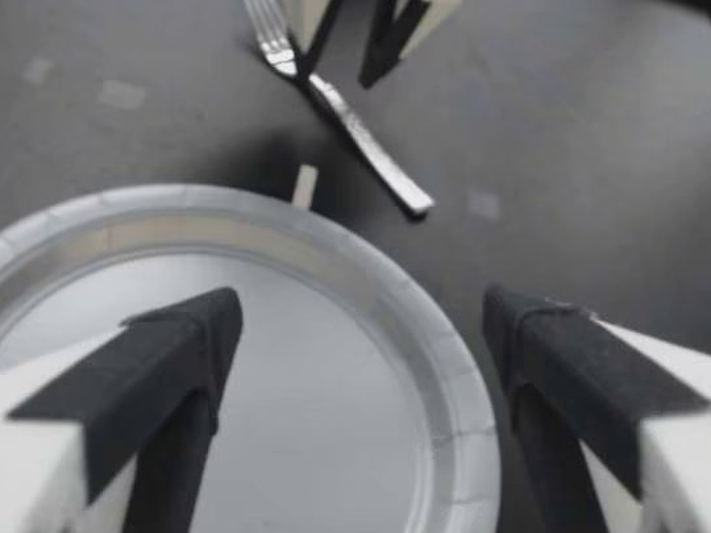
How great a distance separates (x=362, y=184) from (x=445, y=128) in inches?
3.15

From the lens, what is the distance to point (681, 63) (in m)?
0.626

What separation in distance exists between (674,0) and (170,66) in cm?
43.6

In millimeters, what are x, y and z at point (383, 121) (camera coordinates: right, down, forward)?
(16, -84, 489)

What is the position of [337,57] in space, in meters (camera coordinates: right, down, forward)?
(-0.011, -0.129, 0.517)

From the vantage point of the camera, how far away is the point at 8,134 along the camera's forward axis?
1.326 feet

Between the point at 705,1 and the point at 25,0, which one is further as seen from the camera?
the point at 705,1

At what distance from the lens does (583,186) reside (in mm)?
511

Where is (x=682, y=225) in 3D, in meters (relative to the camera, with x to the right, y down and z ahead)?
(0.204, -0.026, 0.518)

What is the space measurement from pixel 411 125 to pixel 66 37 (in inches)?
7.68

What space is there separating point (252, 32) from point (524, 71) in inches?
7.32

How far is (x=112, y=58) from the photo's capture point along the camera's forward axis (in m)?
0.451

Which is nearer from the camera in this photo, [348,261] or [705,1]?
[348,261]

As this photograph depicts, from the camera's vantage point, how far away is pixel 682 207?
52.9cm

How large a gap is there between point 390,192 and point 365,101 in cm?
7.2

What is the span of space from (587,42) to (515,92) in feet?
0.340

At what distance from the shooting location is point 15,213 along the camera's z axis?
380 mm

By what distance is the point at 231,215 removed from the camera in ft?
1.326

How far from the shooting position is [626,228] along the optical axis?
501 millimetres

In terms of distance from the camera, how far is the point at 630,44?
24.46 inches
